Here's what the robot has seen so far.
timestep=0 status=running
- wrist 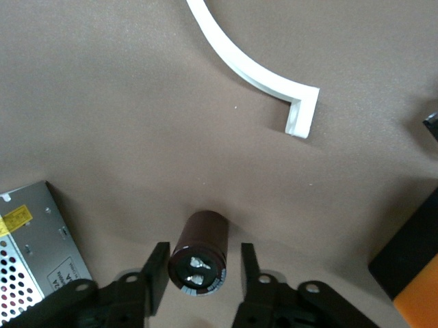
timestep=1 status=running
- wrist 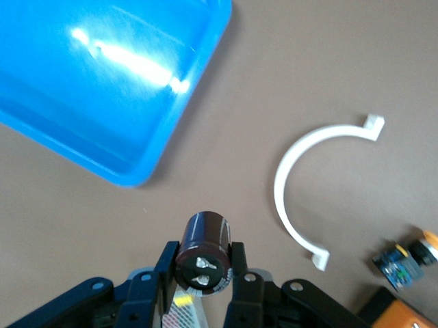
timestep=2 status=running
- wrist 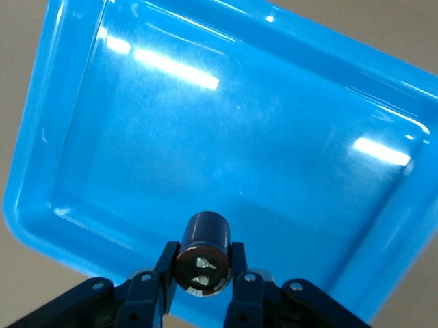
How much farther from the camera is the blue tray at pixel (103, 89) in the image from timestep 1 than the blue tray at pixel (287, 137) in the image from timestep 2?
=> 11.1 centimeters
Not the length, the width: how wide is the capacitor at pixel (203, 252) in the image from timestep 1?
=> 2.7 centimeters
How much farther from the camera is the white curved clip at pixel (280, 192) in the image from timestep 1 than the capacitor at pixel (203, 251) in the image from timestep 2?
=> 18.8 centimeters
